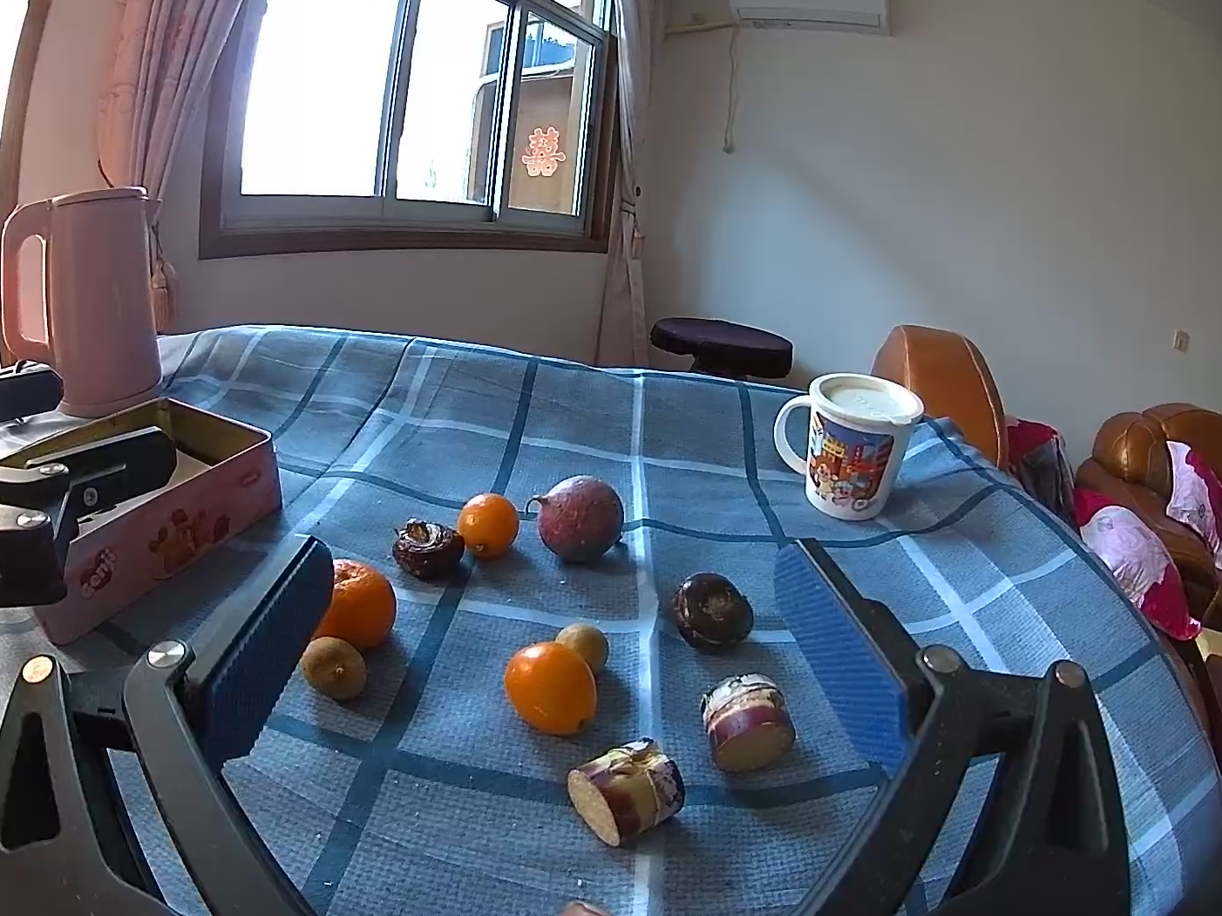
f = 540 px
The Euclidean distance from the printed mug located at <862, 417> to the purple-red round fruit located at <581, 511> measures 21.8 centimeters.
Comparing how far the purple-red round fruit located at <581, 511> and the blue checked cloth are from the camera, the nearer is the blue checked cloth.
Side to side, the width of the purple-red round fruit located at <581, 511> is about 5.0 centimeters.
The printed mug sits 34.0 centimeters from the camera.
